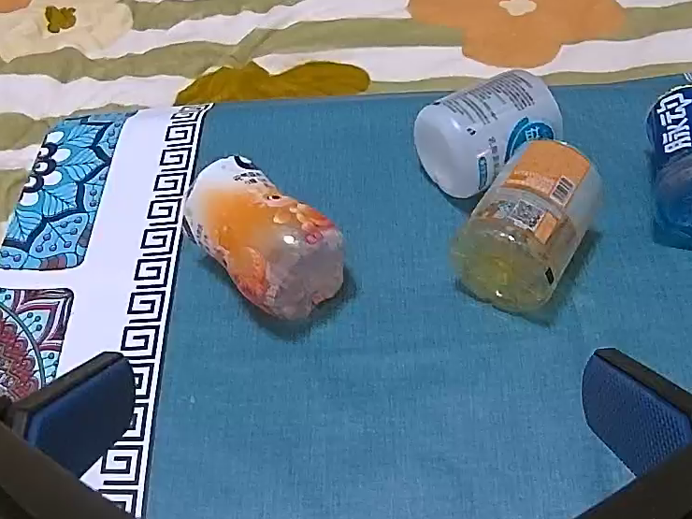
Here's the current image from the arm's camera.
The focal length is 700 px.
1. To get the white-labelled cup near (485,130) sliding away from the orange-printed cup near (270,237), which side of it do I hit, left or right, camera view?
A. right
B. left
B
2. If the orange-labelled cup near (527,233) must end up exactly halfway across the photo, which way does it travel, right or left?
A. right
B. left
B
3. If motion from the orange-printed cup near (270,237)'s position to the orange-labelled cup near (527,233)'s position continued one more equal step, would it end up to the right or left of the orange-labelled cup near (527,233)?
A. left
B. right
B
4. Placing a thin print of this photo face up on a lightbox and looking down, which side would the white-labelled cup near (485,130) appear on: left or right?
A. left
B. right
B
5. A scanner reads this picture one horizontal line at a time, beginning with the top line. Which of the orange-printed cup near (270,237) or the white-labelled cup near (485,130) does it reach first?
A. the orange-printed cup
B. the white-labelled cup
B
